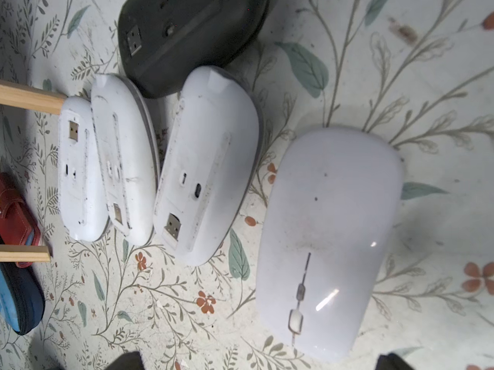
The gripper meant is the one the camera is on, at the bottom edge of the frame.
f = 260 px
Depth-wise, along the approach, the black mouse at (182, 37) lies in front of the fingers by 8.9 centimeters.
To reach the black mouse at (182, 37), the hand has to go left.
